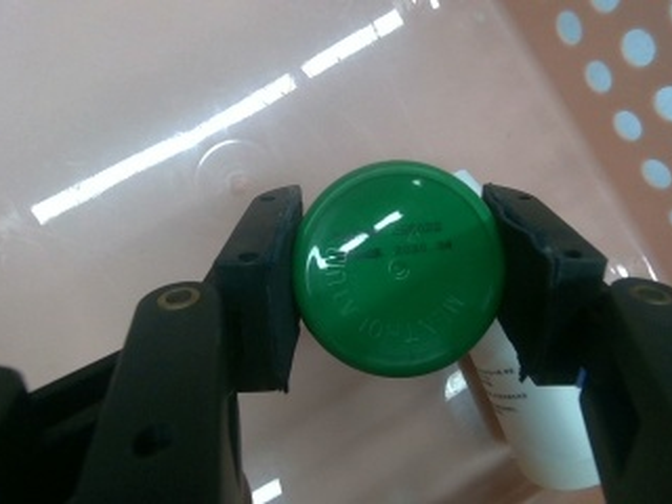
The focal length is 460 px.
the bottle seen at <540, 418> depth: 4 inches
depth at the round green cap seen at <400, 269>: 3 inches
